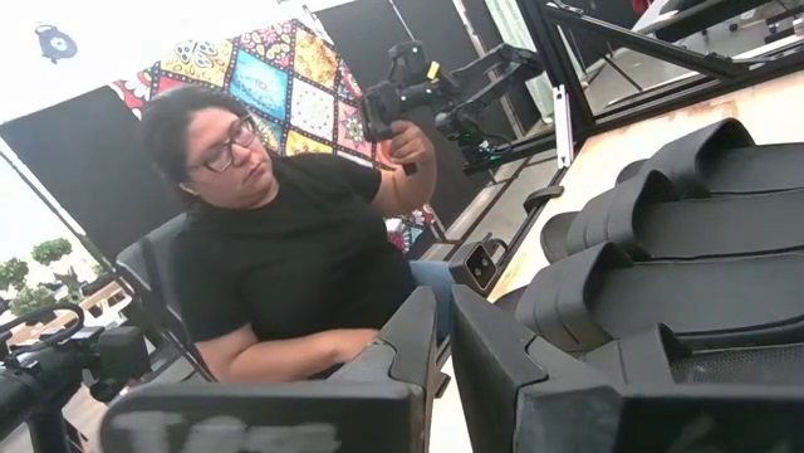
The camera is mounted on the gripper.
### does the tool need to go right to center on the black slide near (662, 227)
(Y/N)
Y

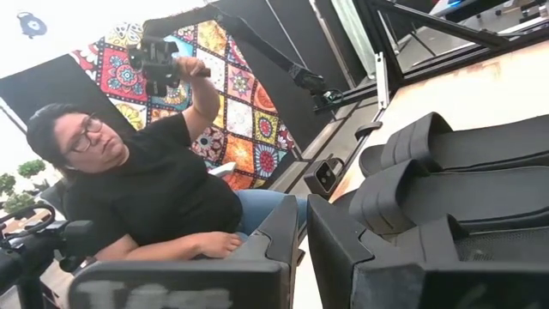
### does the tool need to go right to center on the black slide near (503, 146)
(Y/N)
Y

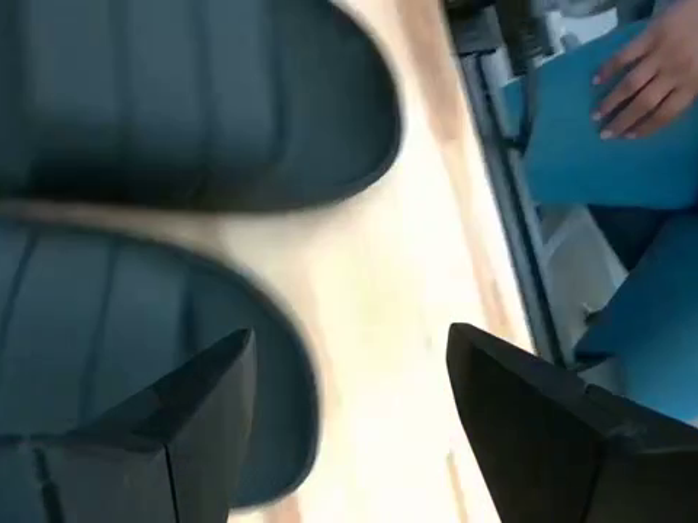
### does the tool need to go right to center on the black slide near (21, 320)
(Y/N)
N

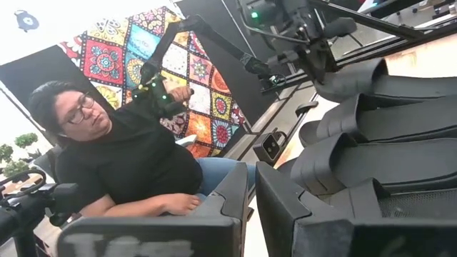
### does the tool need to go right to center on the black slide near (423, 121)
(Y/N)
Y

